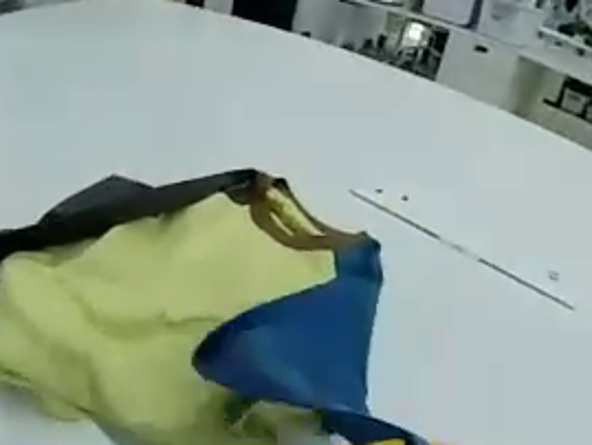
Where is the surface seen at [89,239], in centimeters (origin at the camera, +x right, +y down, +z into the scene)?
(-18.2, 1.4, 37.7)

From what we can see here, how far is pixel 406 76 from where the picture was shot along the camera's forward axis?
3.513 feet

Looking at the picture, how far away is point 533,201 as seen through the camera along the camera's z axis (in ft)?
1.979

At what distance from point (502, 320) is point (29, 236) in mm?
414

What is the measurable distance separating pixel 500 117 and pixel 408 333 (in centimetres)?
73.5

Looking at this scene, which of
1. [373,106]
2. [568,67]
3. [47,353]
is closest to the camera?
[47,353]

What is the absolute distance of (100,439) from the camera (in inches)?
10.13

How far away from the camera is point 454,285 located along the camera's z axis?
426 mm

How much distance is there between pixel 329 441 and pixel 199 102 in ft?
1.955

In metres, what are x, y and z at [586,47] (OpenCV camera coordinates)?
(2.835, -1.825, 3.774)

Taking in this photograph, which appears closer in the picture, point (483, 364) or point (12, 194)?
point (483, 364)

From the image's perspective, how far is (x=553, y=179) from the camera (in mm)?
687

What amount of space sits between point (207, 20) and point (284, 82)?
0.615 metres

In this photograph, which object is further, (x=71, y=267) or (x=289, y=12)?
(x=289, y=12)

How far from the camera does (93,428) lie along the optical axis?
0.864 feet

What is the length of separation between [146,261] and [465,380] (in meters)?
0.282

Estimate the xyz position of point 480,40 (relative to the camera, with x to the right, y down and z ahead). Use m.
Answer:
(0.885, -0.921, 2.058)

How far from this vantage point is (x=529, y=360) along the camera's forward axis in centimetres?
34.9

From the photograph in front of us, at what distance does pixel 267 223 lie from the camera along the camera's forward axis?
464 mm

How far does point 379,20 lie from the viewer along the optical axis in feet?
9.910

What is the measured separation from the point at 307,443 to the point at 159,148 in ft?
1.412

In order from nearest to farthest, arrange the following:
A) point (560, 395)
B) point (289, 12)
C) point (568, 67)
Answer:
point (560, 395) < point (568, 67) < point (289, 12)

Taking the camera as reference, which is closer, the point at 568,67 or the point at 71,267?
the point at 71,267
